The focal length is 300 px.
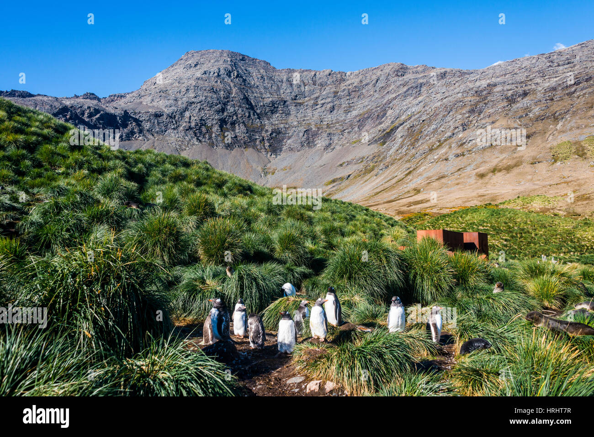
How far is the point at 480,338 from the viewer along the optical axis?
5.57 meters

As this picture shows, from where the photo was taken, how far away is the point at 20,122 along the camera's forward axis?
13.0 meters

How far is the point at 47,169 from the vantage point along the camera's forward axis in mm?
10812

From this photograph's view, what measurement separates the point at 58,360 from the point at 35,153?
12.1 m

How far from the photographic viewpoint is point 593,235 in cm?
3089

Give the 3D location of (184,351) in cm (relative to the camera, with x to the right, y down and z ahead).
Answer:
(-138, 165, 372)

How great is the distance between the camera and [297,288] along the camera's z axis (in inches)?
359

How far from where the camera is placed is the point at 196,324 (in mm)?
6516

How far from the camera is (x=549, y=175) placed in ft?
229

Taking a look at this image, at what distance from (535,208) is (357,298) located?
52.0m

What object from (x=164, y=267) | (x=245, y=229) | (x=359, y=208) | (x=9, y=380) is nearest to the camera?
(x=9, y=380)

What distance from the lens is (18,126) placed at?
40.6 ft

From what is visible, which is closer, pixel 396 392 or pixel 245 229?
pixel 396 392

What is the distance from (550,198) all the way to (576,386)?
203ft

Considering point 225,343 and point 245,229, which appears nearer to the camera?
point 225,343

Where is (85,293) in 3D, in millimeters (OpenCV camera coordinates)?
(-2452, 875, 3494)

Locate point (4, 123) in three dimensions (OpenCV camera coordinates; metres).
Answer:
(-11.81, -3.85, 12.16)

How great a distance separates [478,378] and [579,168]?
90072 mm

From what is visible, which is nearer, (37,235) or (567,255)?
(37,235)

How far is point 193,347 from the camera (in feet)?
14.7

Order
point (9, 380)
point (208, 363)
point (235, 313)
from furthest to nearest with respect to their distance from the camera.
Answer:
point (235, 313) → point (208, 363) → point (9, 380)
